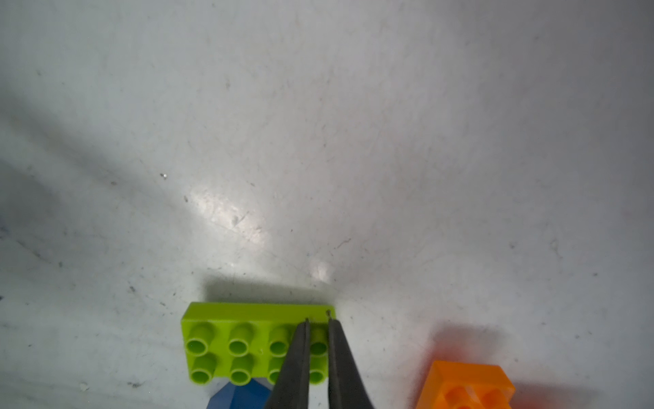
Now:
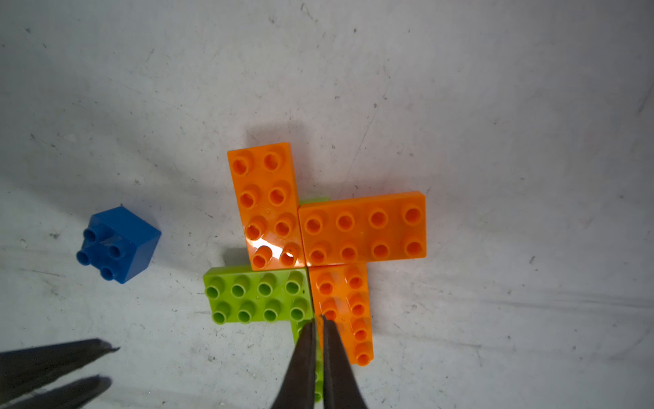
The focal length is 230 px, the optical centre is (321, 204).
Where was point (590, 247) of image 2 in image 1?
out of view
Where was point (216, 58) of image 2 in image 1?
[427, 265]
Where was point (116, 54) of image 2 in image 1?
[295, 231]
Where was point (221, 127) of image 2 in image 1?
[401, 326]
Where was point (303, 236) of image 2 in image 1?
out of view
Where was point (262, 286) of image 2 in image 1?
out of view
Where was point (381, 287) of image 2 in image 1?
out of view
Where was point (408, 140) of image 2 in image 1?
[591, 367]
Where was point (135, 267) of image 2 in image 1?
out of view
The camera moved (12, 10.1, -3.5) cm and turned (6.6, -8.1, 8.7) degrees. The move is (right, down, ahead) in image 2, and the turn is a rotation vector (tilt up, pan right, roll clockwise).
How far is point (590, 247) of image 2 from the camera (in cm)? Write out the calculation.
Same point in image 1: out of view, so can't triangulate
Depth by eye ≈ 12.8 cm
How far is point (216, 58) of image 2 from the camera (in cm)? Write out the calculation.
Same point in image 1: (427, 265)
Lens distortion: small, but non-square pixels can throw off triangulation
Depth by eye ≈ 12.4 cm
